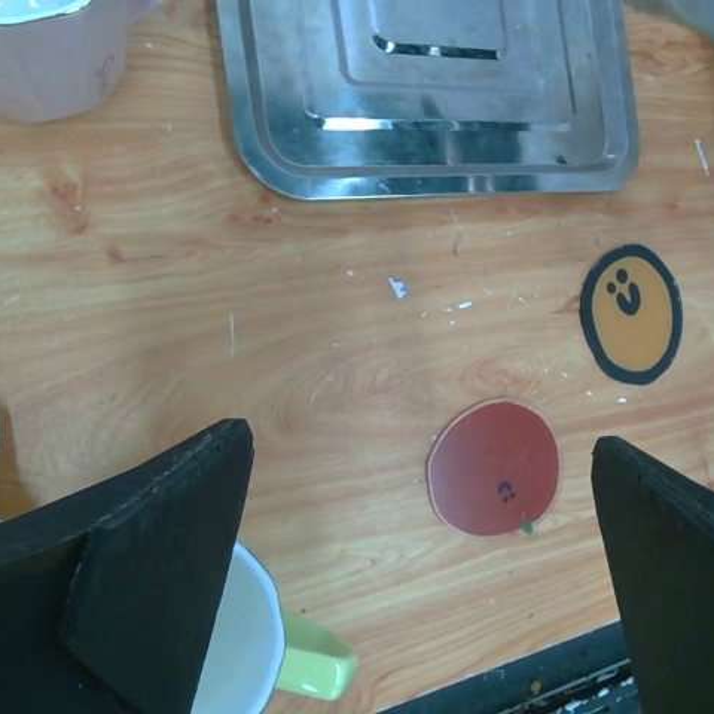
As pictured, are the gripper fingers to the left or the right of the red coaster near x=493, y=472?
(1) left (2) right
1
To place the red coaster near x=493, y=472 at the pink mug, which direction across the image would it travel, left or right?
(1) left (2) right
1
Would getting the red coaster near x=493, y=472 to the pink mug involve moving it closer to the camera or farther from the camera?
(1) closer (2) farther
1
To place the red coaster near x=493, y=472 at the pink mug, would a person move it down or up in the picture?
(1) up (2) down
1
